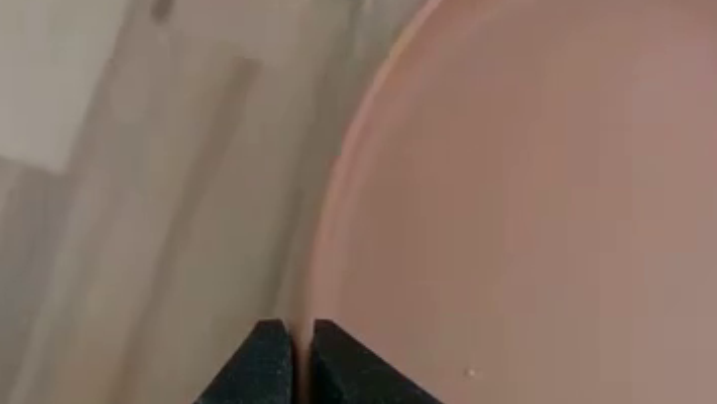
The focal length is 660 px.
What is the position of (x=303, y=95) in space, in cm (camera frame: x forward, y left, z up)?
(18.2, 1.6, 2.9)

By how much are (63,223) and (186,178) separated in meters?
0.033

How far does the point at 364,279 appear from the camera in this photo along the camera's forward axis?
0.457 feet

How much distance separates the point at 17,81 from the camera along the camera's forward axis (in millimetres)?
151

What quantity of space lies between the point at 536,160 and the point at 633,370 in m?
0.057

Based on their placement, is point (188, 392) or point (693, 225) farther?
point (693, 225)

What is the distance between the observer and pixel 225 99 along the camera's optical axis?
17.2 centimetres

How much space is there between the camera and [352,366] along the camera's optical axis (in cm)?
8.6

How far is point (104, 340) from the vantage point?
14.7cm

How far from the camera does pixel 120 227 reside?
154 millimetres

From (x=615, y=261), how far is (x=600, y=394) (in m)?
0.032

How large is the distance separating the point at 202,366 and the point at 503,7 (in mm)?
111

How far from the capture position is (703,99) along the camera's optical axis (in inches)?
7.47

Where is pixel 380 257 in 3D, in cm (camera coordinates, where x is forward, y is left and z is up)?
(14.2, -0.4, -1.2)

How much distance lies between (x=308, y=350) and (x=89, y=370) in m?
0.069

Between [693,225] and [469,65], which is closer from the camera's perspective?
[469,65]

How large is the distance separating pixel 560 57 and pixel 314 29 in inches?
2.53

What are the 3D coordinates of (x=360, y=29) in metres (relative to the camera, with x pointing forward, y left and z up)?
(0.191, 0.000, 0.049)

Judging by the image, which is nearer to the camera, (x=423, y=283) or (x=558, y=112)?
(x=423, y=283)

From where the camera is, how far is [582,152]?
172mm

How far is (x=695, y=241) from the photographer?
0.185m
